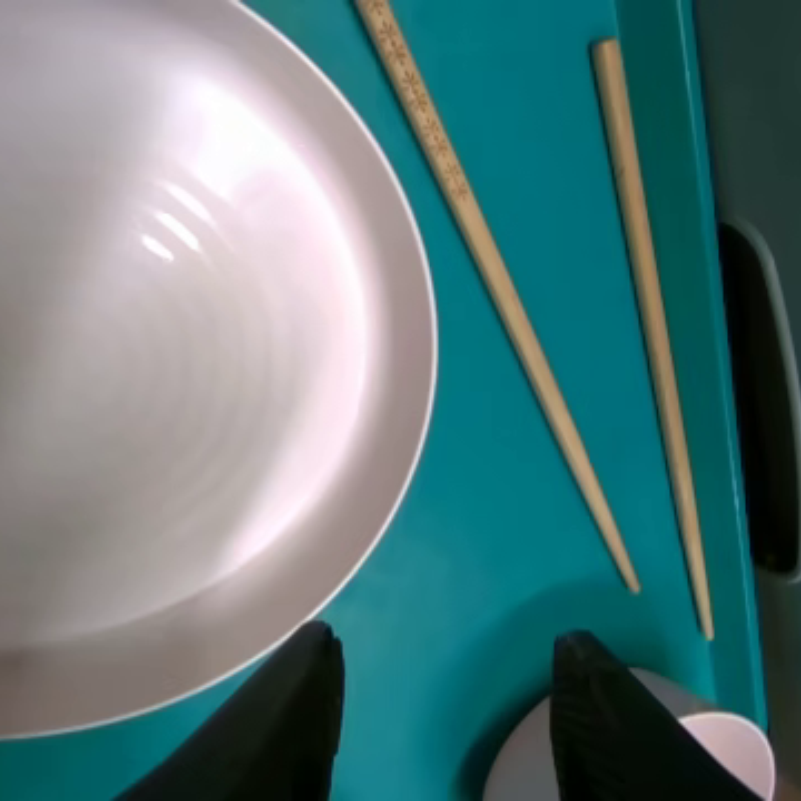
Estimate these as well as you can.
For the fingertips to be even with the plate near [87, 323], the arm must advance 0.098 m.
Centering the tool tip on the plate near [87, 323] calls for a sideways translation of 0.089 m left.
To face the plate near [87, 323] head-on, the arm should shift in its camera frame up.
